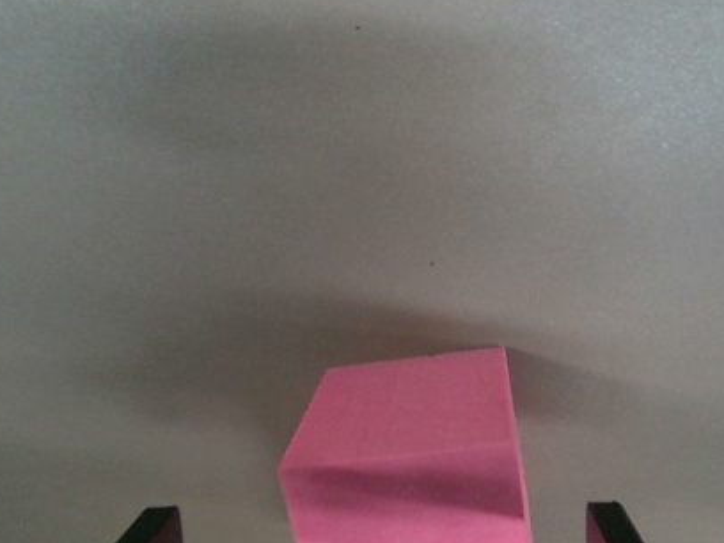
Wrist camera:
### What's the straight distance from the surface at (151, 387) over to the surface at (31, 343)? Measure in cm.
4.4 cm

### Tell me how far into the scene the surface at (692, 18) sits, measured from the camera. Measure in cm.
18.1 cm

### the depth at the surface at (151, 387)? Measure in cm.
24.3 cm

